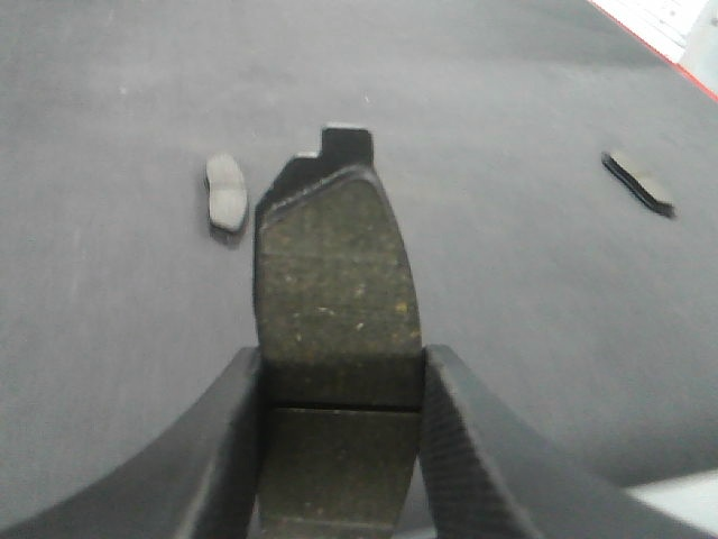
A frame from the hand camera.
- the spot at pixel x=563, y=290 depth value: 0.508 meters
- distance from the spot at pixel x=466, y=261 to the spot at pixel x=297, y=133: 0.234 meters
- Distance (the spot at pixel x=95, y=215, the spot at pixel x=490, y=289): 0.345 meters
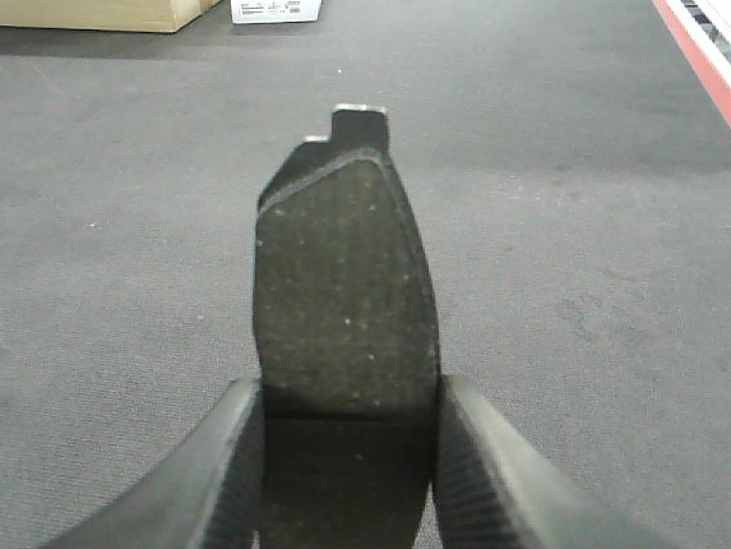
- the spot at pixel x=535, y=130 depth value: 0.705 meters
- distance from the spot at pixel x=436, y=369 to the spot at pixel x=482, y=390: 0.307 meters
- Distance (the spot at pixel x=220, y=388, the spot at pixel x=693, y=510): 0.288 meters
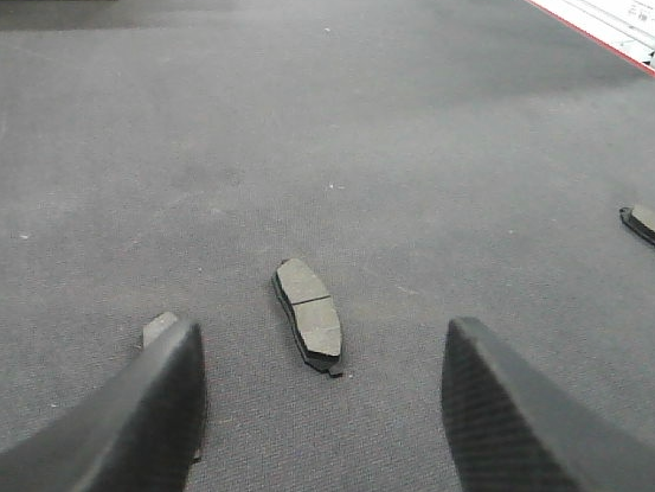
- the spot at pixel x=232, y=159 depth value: 0.607 meters
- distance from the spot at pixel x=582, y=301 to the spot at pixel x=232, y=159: 0.360 meters
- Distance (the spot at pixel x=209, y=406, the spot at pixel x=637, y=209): 0.467 meters
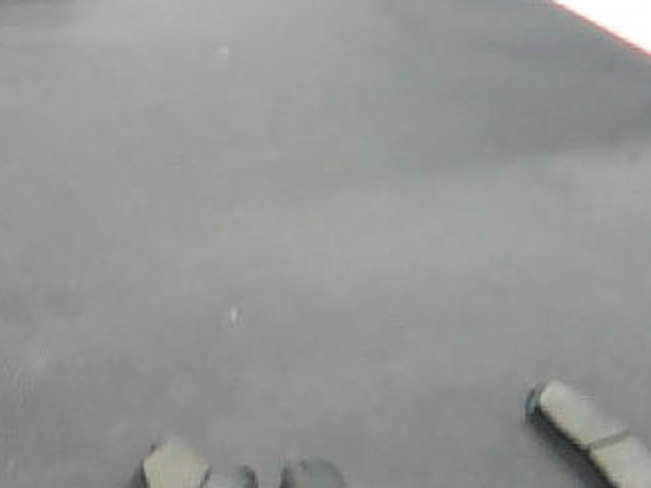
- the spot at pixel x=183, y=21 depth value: 1.015 meters
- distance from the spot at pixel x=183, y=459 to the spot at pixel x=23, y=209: 0.272 meters
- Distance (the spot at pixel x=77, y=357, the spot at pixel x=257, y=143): 0.310 meters
